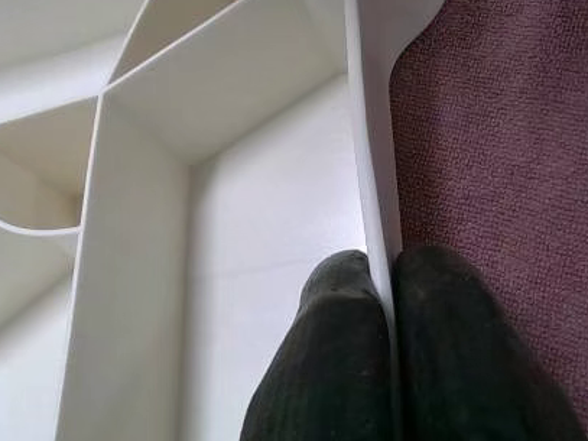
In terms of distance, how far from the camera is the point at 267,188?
146mm

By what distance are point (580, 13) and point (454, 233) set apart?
5.5 cm

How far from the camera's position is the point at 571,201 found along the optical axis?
0.108 m

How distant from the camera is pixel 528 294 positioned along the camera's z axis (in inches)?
4.04

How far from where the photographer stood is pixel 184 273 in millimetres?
149

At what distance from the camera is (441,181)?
12.1 centimetres

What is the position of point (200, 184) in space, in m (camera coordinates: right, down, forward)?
(-0.024, -0.009, 0.158)

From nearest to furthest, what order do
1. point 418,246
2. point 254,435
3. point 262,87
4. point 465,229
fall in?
1. point 254,435
2. point 418,246
3. point 465,229
4. point 262,87

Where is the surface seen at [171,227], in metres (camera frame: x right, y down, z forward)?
(-0.030, 0.002, 0.150)

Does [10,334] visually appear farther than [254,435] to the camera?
Yes

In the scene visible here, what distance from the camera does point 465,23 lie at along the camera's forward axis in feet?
0.436

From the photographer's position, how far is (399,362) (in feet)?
0.232

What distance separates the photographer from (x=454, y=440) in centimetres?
5.7

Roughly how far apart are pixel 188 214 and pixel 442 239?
0.070 meters

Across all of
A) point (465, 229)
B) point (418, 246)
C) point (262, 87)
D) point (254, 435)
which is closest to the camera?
point (254, 435)

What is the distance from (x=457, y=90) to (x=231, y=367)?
7.9cm

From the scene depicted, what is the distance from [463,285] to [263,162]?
85mm

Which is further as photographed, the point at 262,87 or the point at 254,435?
the point at 262,87

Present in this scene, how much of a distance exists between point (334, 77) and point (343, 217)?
36mm

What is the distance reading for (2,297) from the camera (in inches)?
6.62

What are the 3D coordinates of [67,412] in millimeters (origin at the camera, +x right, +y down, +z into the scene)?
(-40, 35, 108)

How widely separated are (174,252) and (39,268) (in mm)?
42
